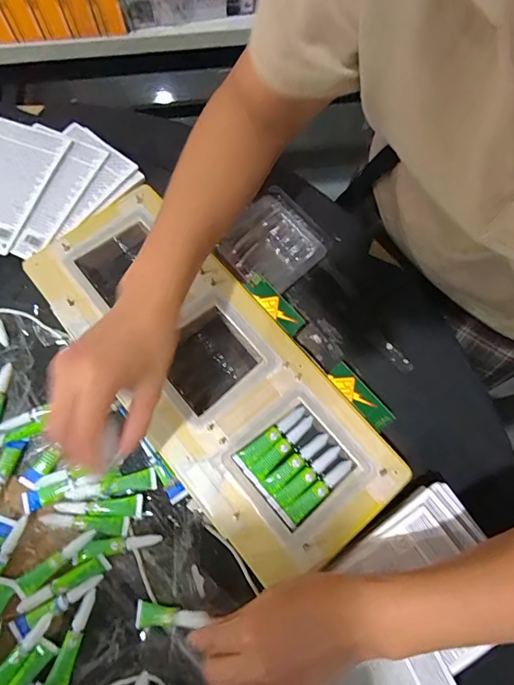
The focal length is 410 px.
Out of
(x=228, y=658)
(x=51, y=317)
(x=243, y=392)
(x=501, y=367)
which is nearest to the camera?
(x=228, y=658)

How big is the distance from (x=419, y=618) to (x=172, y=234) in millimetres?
324

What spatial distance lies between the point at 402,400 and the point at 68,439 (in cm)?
32.6

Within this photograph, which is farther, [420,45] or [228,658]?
[228,658]

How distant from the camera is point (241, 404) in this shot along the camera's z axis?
403mm

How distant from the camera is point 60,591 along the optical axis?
37.1 centimetres

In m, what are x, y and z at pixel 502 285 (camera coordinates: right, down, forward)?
(0.249, -0.058, 0.419)

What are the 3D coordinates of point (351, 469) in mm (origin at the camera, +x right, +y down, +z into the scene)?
(89, 120, 387)

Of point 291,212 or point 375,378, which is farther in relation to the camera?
point 291,212

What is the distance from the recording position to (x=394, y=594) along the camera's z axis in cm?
28.6

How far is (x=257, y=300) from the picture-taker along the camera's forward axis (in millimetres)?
436

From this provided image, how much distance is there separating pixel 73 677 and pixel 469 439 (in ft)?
1.419

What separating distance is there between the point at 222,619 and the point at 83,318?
12.02 inches

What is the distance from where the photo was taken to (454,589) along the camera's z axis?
0.279m

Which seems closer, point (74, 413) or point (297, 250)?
point (74, 413)

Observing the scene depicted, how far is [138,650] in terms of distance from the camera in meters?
0.366

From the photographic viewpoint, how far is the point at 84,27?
58.1 cm

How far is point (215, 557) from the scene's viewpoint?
0.391 meters

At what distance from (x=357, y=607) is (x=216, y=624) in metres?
0.110

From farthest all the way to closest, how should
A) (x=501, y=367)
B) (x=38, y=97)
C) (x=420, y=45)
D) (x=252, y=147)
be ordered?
(x=38, y=97)
(x=501, y=367)
(x=252, y=147)
(x=420, y=45)

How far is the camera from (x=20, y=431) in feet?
1.358

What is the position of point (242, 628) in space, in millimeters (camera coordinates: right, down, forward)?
(-10, 199, 287)

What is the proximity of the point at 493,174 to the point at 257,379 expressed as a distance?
0.841 ft
